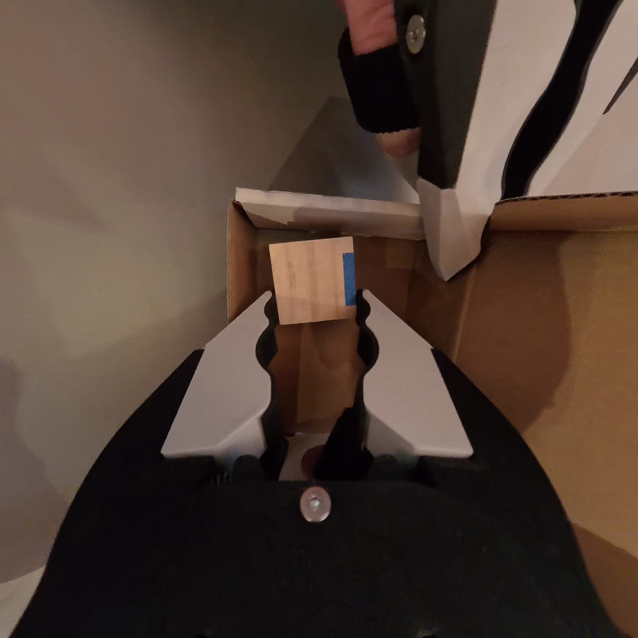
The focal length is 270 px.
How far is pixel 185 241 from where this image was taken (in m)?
0.156

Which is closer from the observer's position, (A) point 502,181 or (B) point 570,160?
(A) point 502,181

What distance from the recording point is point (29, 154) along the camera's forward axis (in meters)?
0.138

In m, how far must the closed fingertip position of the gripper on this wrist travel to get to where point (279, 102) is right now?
0.103

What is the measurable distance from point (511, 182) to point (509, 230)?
1.8 cm

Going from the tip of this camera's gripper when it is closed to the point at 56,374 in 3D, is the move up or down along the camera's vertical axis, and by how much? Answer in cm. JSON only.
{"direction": "down", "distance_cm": 5.0}

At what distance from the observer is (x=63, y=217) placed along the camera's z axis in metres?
0.147

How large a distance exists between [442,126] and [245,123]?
0.120 meters

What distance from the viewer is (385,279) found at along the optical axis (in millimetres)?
171

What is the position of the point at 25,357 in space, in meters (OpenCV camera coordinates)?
(-0.180, 0.023, 0.164)

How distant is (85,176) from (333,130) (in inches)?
5.36

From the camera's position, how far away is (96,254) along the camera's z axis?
0.503ft

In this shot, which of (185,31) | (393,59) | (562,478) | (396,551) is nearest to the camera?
(396,551)

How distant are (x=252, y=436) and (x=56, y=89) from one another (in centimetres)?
19.4

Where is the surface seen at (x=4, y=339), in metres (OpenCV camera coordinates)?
(-0.188, 0.012, 0.160)

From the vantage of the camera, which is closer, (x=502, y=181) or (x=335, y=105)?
(x=502, y=181)

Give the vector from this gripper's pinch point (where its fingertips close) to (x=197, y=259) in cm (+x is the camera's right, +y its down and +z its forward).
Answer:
(-7.3, -2.1, 0.7)

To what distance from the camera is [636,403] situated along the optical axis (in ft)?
0.294

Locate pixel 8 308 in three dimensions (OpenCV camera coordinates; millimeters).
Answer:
(-181, -6, 156)

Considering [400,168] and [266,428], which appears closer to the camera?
[266,428]

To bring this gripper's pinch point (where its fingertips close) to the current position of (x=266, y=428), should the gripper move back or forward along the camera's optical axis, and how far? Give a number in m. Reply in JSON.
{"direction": "back", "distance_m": 0.081}

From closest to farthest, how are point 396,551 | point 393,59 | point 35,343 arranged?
point 396,551, point 393,59, point 35,343

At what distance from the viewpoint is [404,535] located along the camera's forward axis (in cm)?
4.5

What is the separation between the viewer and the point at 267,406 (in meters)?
0.072

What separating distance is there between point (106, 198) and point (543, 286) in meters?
0.215

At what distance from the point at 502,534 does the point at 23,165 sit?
0.781ft

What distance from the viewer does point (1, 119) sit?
5.26 inches
